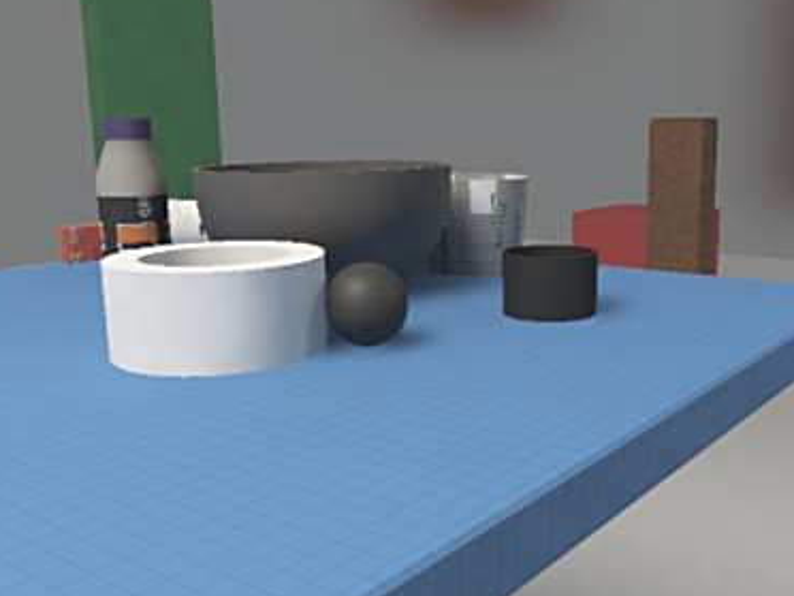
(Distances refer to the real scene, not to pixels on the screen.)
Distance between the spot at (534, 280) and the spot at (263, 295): 163 mm
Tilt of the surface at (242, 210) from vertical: 7°
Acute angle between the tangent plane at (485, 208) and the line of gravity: 4°
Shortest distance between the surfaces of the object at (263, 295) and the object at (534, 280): 110 mm
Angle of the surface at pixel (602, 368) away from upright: 90°
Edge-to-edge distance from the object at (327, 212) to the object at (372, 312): 64 mm
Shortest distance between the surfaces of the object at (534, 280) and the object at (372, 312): 77 mm
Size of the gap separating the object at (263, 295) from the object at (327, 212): 25 mm
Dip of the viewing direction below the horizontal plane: 11°
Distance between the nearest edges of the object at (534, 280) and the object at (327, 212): 55 mm
